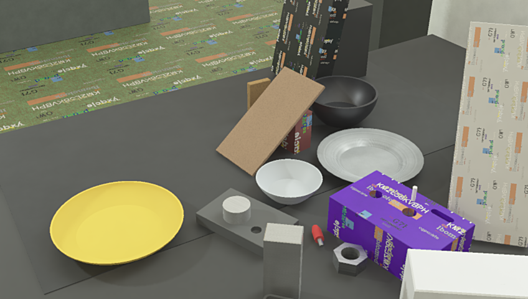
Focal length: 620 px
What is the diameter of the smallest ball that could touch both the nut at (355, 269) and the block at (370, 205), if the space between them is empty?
6 mm.

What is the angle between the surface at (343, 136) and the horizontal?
16 deg.

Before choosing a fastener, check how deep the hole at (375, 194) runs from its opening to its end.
9 mm.

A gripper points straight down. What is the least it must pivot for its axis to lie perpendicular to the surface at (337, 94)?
58 deg.

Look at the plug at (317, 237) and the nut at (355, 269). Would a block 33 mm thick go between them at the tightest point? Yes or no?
No.

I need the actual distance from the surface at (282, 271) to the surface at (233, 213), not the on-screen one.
125 mm.

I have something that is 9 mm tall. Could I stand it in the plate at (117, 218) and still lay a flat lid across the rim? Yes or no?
Yes.

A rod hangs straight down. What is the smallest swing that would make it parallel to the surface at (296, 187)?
90 deg.

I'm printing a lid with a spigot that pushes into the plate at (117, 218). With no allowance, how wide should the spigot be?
145 mm.

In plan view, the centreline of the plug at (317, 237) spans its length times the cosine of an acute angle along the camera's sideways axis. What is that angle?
81 deg.

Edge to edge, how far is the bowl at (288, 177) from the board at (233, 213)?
13 mm.

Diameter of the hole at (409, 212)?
16 mm.

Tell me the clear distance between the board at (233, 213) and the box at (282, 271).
42 mm.

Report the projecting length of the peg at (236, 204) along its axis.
17 mm.

